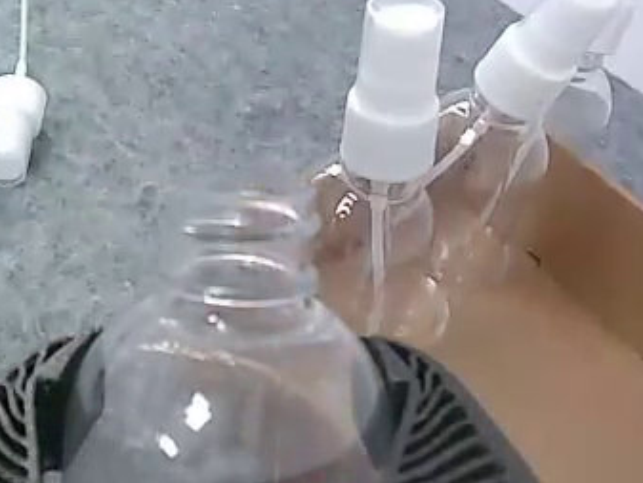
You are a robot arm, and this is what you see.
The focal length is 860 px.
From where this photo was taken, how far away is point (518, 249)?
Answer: 36.4 centimetres
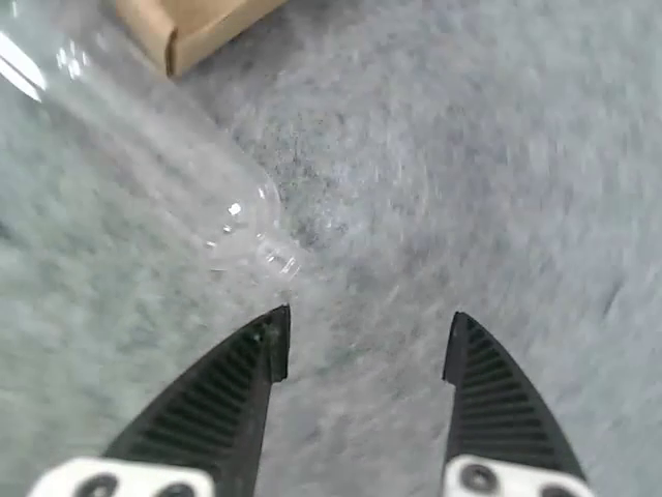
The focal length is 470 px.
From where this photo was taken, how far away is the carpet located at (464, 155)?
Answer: 23.7 centimetres
